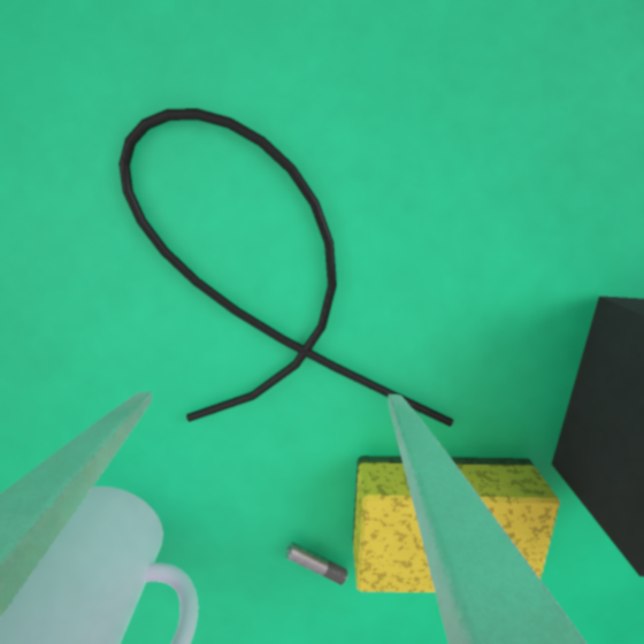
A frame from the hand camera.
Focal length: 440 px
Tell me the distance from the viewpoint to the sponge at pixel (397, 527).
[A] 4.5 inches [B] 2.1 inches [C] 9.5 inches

C

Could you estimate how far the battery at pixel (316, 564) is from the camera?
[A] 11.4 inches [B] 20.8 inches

A

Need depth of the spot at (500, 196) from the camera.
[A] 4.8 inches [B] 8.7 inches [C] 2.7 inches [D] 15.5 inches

B

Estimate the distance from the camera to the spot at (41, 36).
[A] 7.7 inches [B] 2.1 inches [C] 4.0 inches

A

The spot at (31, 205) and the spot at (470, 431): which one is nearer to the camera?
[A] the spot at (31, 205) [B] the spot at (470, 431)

A

